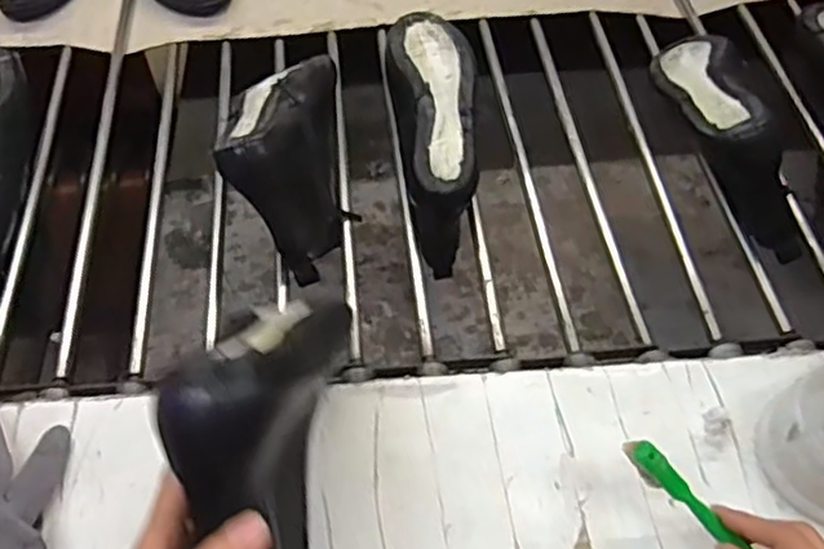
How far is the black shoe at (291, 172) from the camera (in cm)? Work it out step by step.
Edges: (278, 72), (300, 287)
Actual size across the line of sight ≈ 19.2 cm
Size in pixels = √((300 - 278)² + (287 - 72)²) = 216 px
Focal length ≈ 770 px
Distance = focal length × actual size / size in pixels = 770 × 19.2 / 216 = 68.4 cm
